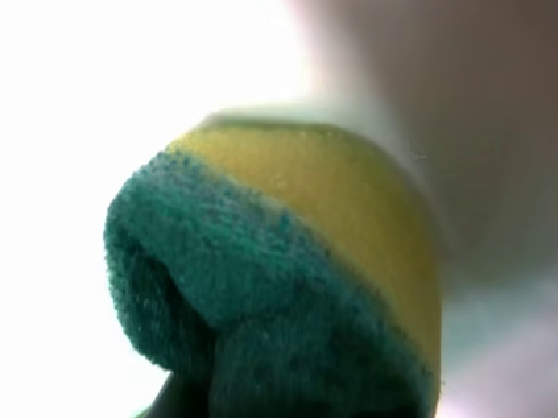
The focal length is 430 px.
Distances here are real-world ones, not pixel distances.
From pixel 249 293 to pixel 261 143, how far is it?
0.077 ft

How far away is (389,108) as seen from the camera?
0.230 feet

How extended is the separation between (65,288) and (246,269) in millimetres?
49

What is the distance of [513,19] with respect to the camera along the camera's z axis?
63 millimetres

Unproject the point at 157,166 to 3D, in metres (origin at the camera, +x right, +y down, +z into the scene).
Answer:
(-0.019, -0.007, 0.067)

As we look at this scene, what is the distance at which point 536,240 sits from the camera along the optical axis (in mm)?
86

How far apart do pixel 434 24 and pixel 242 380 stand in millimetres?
61

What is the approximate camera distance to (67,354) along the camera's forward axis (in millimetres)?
98

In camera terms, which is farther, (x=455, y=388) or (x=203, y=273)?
(x=455, y=388)

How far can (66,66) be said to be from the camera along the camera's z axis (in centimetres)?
6.2

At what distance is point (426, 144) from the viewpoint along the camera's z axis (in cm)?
7.4

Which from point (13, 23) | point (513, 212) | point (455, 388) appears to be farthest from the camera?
point (455, 388)

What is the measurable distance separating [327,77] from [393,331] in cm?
4.1

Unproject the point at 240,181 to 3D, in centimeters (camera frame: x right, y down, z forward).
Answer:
(-0.6, -0.4, 6.4)

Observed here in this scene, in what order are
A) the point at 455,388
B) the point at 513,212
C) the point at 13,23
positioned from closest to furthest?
the point at 13,23 < the point at 513,212 < the point at 455,388

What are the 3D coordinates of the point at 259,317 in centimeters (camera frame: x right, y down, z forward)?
(-0.3, 1.7, 6.6)

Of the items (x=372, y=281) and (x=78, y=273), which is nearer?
(x=372, y=281)

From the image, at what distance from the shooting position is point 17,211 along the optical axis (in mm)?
76

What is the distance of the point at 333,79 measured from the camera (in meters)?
0.067

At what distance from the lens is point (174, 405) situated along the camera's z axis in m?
0.062

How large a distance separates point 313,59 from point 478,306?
0.065 m

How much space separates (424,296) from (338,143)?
3.3 centimetres

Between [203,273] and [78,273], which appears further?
[78,273]
